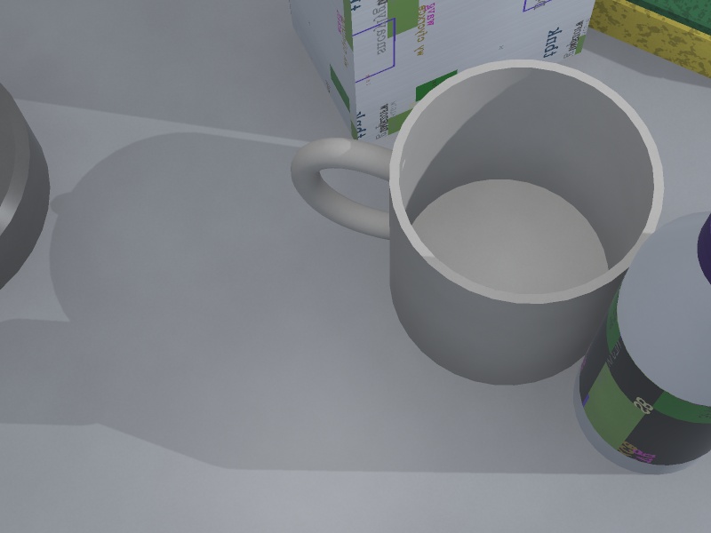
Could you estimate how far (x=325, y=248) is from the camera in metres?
0.44

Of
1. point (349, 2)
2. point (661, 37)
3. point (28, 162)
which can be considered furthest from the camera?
point (661, 37)

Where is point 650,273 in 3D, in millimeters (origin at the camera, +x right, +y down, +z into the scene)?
(79, 2, 312)

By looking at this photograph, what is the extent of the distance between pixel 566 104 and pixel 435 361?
0.10 metres

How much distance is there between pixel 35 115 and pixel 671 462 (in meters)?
0.28

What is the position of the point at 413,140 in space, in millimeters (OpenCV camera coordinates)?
(19, -41, 374)

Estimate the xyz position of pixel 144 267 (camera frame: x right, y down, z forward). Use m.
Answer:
(-0.080, 0.001, 0.437)

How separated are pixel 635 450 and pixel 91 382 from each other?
19.3 centimetres

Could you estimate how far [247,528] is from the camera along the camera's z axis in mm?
398

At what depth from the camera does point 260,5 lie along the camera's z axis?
481 mm

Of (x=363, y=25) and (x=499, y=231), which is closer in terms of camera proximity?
(x=363, y=25)

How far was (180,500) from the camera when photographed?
40.3cm

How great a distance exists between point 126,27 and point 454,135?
160 mm

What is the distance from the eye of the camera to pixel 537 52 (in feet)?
1.48

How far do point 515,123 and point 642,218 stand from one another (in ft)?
0.20

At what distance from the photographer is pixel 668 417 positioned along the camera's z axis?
33.9cm

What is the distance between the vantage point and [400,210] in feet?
1.15

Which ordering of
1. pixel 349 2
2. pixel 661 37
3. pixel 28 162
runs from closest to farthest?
pixel 349 2
pixel 28 162
pixel 661 37

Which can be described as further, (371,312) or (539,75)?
(371,312)

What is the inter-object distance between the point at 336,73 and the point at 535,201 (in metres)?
0.09

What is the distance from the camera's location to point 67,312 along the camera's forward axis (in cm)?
43.1

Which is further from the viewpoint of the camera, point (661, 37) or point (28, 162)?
point (661, 37)

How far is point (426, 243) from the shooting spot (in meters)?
0.43
